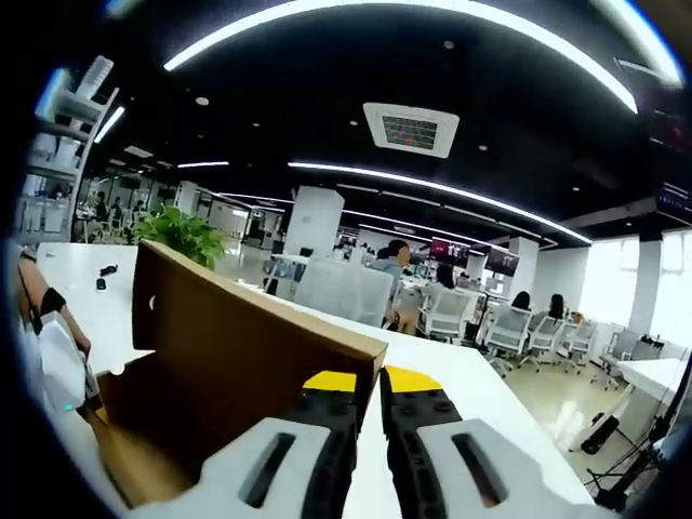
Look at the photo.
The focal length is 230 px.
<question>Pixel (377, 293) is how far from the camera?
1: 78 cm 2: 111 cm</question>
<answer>2: 111 cm</answer>
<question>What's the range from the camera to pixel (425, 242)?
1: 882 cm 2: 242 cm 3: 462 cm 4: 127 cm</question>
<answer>3: 462 cm</answer>
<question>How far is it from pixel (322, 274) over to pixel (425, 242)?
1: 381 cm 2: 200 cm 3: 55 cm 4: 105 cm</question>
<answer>1: 381 cm</answer>
